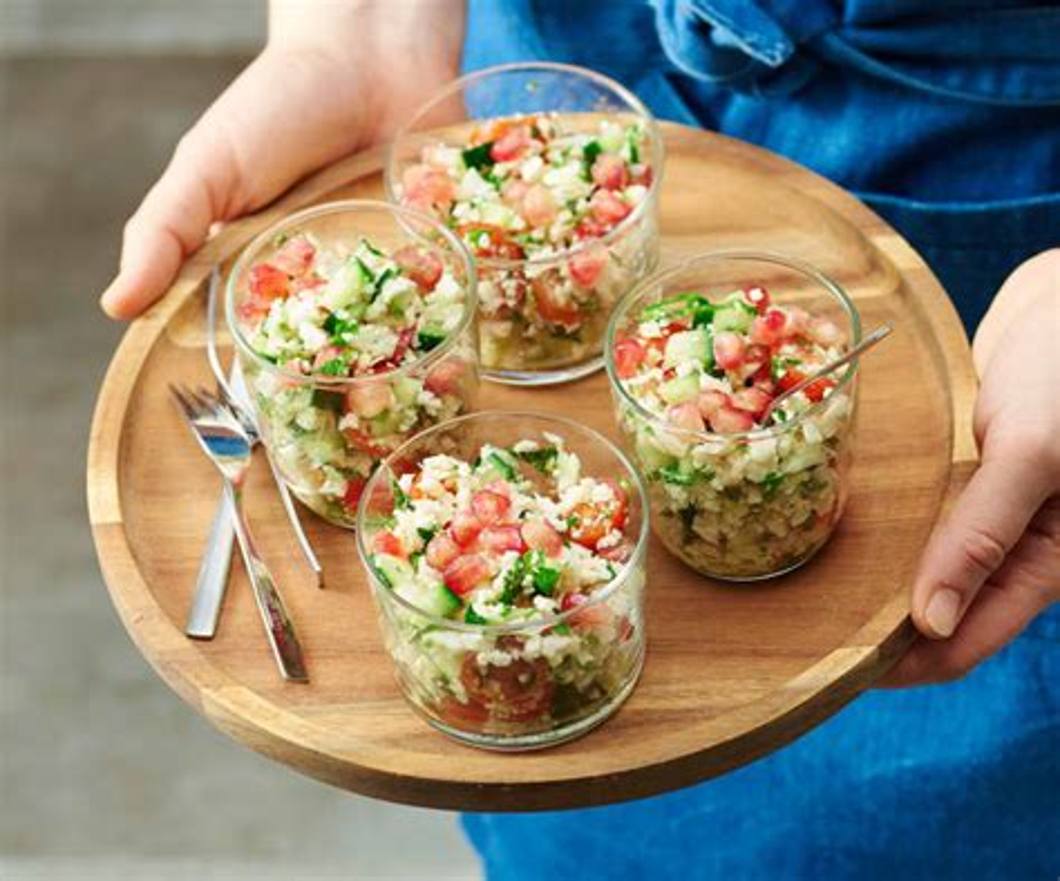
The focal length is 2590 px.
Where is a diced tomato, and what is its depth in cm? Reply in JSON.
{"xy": [510, 687], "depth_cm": 78.8}
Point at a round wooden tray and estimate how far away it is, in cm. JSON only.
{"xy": [692, 622], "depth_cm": 84.8}
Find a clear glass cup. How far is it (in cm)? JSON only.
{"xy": [524, 654], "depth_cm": 77.7}
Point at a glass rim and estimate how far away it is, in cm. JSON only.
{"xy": [540, 618], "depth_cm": 77.1}
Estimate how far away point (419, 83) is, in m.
1.080
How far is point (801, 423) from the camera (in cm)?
81.8
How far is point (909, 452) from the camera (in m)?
0.900
